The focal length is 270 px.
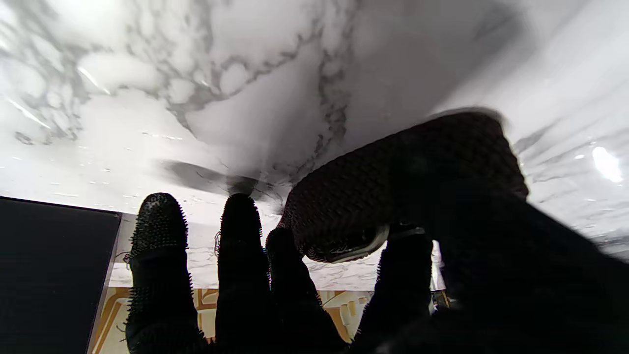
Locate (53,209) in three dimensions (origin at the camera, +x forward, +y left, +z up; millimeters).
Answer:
(145, 140, -16)

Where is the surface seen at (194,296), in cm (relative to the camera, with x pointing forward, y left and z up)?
(64.1, 27.1, -27.8)

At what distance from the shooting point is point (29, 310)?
0.125 meters

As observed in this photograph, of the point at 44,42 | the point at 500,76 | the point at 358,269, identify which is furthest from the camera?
the point at 358,269

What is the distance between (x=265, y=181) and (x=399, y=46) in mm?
90

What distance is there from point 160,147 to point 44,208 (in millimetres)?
94

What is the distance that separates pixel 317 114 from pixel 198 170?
0.065 metres

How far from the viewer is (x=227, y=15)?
0.065m

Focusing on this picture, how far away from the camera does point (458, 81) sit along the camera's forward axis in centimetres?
8.9

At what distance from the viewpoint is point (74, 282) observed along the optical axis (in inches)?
5.48

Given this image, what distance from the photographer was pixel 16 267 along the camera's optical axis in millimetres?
129

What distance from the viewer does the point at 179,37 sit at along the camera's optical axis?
0.069 meters

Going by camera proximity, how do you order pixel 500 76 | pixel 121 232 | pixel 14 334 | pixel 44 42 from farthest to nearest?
pixel 121 232
pixel 14 334
pixel 500 76
pixel 44 42

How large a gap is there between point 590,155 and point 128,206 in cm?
25.8

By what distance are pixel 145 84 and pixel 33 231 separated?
0.402 feet

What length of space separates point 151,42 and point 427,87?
8.4 cm

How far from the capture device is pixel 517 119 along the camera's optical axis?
0.356 feet

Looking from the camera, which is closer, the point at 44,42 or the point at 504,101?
the point at 44,42

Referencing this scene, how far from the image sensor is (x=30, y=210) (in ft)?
0.459

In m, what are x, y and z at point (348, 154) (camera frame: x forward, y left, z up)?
(0.112, -0.017, 0.011)

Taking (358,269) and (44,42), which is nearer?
(44,42)

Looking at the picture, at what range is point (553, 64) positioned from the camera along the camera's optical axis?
8.5 centimetres

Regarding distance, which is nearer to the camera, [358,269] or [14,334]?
[14,334]
